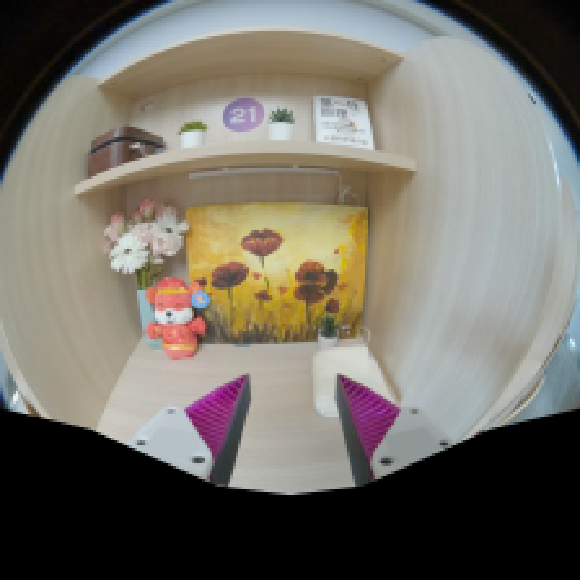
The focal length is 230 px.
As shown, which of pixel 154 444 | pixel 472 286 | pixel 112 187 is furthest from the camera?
pixel 112 187

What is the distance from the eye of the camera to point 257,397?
475mm

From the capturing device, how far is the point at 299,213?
559mm

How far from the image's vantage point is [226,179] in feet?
1.785

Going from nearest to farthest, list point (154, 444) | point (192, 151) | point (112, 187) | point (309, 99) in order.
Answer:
point (154, 444) → point (192, 151) → point (112, 187) → point (309, 99)

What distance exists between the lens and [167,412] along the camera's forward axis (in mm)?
87

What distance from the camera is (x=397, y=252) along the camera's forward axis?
46.2 cm

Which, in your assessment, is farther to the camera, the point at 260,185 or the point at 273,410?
the point at 260,185

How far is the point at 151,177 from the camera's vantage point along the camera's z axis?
1.454 ft

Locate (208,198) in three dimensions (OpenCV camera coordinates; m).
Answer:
(-0.224, -0.249, 0.555)

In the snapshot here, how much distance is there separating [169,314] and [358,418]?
0.534 meters

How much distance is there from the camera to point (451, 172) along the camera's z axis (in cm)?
24.9

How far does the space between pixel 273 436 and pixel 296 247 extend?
0.452 meters

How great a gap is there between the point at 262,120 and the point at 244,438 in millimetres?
758

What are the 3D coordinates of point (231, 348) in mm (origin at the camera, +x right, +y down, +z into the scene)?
(-171, 172, 632)

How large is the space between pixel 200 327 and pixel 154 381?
205 mm

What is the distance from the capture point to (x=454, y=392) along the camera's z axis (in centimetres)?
27.5

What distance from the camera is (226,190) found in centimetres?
55.4

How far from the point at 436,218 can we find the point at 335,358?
380mm

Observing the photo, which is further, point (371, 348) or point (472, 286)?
point (371, 348)

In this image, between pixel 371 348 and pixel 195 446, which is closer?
pixel 195 446

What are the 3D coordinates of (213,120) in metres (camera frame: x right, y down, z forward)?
(-0.209, -0.460, 0.459)

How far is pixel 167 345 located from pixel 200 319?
0.122 metres
